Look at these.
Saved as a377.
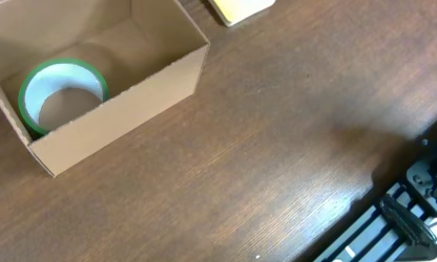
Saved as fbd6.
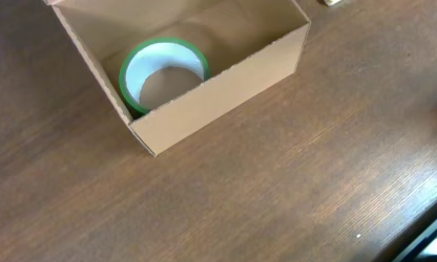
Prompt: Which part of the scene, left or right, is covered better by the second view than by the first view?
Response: Left

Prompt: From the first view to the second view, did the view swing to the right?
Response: No

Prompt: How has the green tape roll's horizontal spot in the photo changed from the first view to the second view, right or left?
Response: Right

